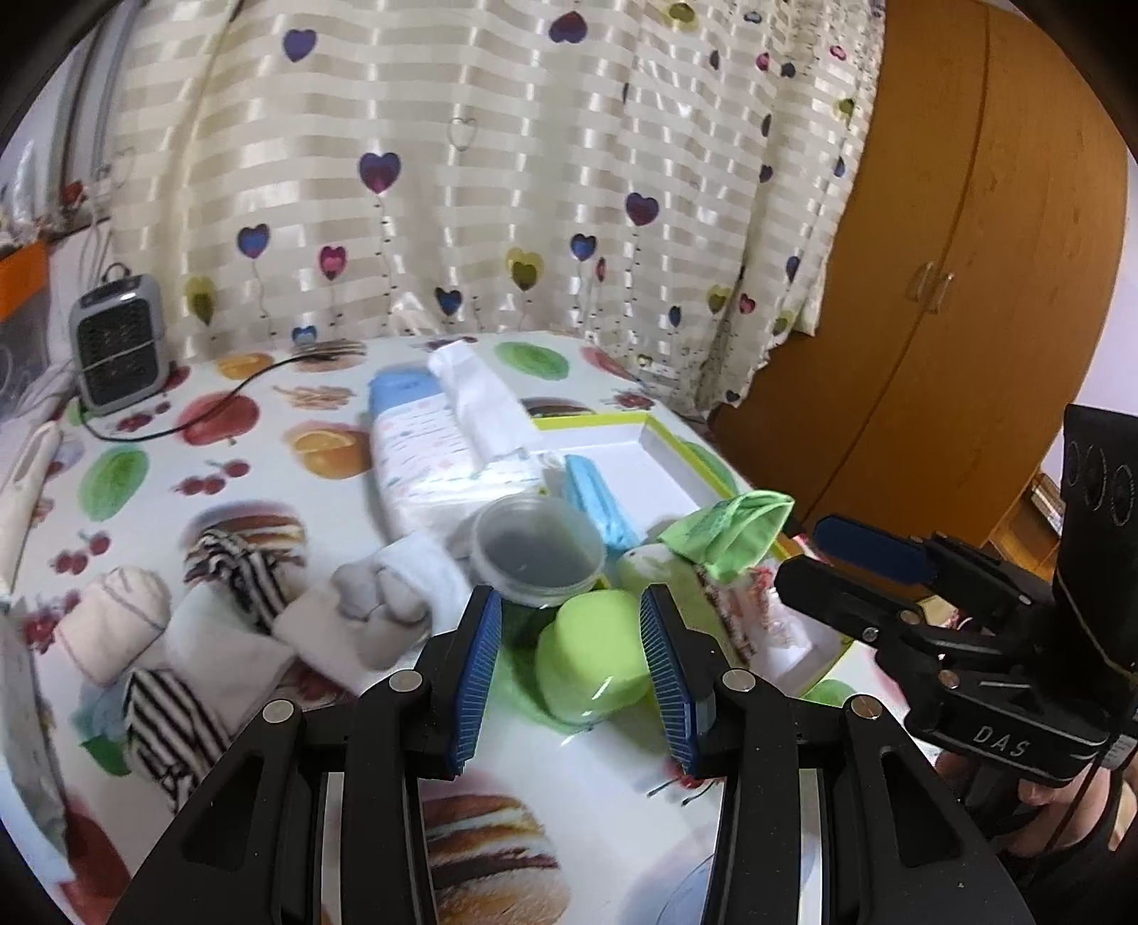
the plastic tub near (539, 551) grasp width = 6.7 cm.
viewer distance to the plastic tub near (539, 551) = 21.7 cm.
